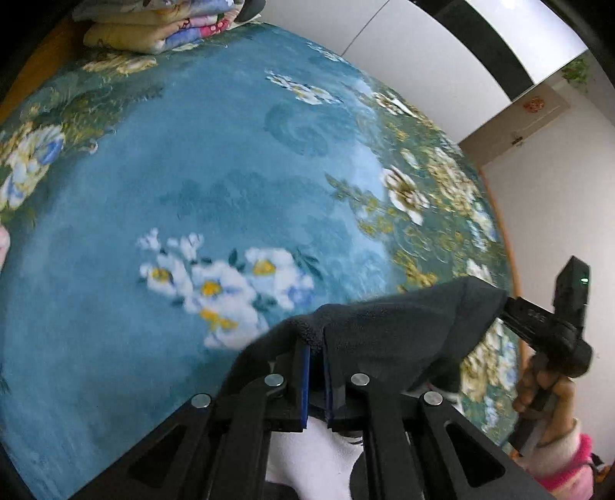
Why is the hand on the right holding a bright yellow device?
The device in that hand is black, not yellow.
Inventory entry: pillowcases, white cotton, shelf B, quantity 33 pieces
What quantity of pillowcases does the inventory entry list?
33 pieces
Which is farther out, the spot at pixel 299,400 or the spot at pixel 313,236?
The spot at pixel 313,236.
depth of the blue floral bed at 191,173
Roughly 29.0 cm.
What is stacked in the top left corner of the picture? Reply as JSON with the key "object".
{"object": "folded bedding"}
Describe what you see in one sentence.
A black gripper is in front of a bed with a blue floral cover, with dark grey fabric at the gripper, folded bedding at the top left and another hand-held black device on the right.
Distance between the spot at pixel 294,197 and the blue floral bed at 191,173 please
Roughly 16.2 cm.
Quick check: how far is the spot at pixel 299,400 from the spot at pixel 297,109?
Roughly 53.9 cm.
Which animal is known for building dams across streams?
Beavers are known for building dams across streams.
